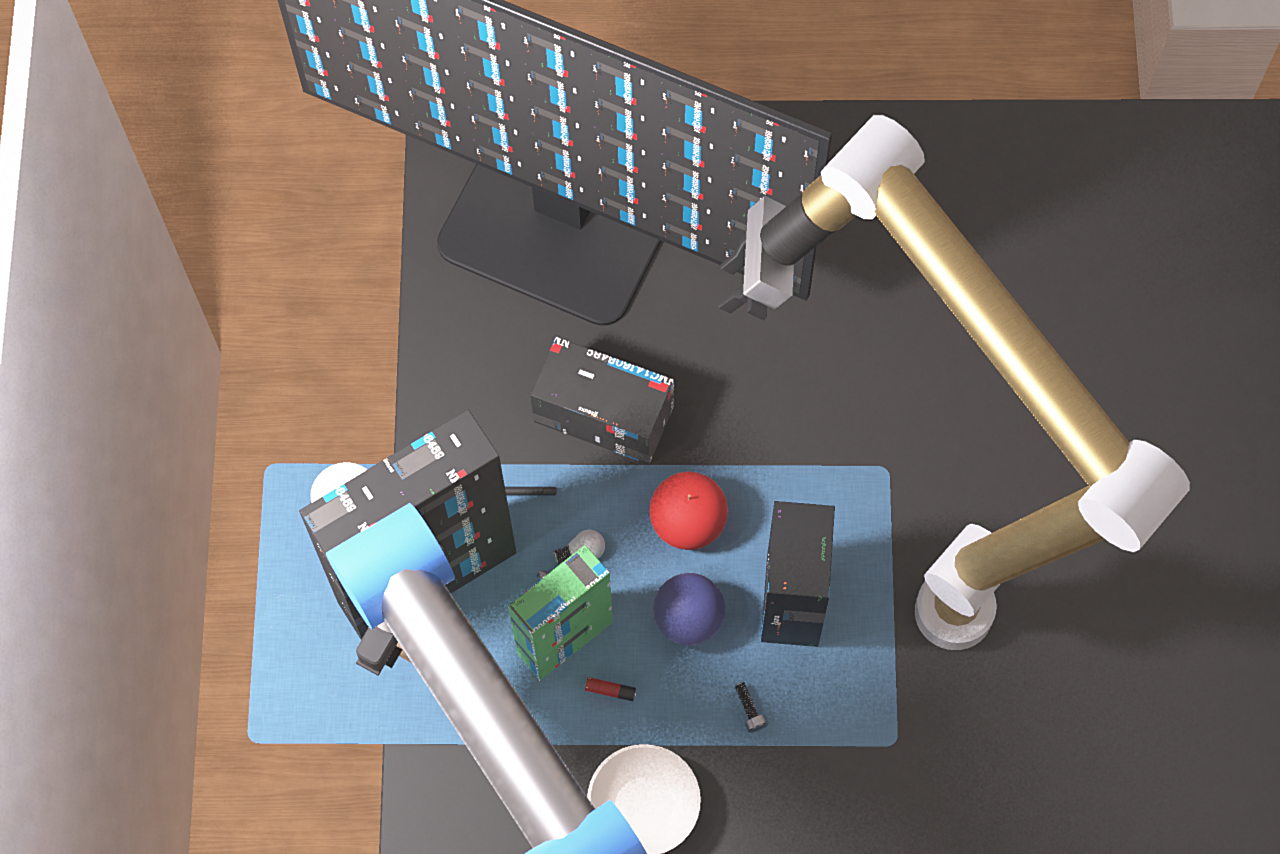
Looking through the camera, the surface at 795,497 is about 2.58 metres away.
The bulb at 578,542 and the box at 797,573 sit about 0.27 metres from each other.
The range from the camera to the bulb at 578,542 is 2.53 metres.
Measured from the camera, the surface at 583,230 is 2.68 metres away.
